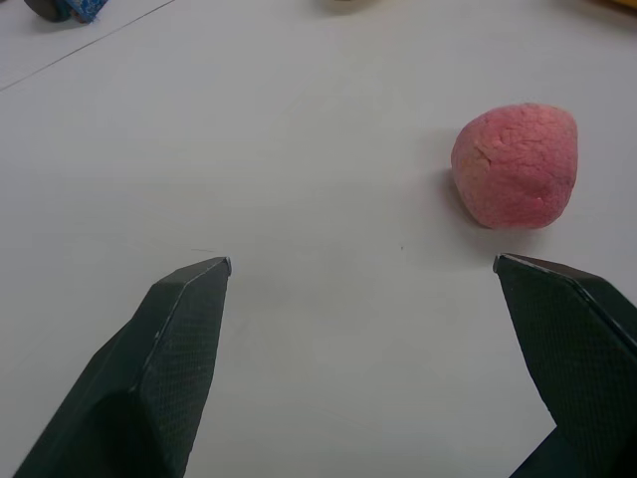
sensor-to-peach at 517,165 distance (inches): 7.1
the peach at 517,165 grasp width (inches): 2.3
